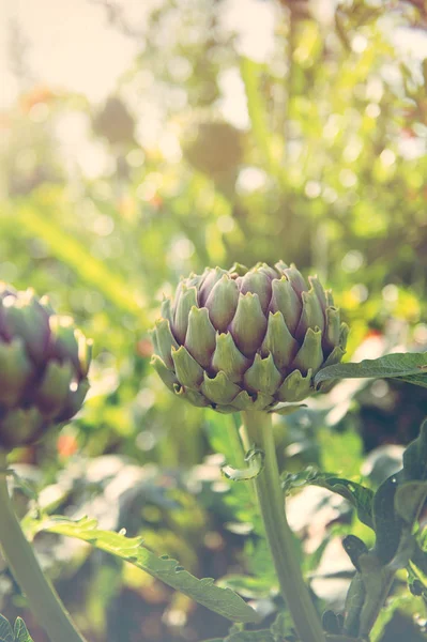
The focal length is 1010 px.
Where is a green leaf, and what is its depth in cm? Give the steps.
Position in the image: (155, 566)
Opposite edges: (50, 517), (258, 617)
Size in pixels = √((258 - 50)² + (617 - 517)²) = 231 px
True size ≈ 12.5 cm
Depth = focal length · true size / size in pixels = 1010 · 12.5 / 231 = 54.7 cm
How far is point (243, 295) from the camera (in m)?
0.533
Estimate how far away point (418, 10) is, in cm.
69.8
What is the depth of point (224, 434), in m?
0.737
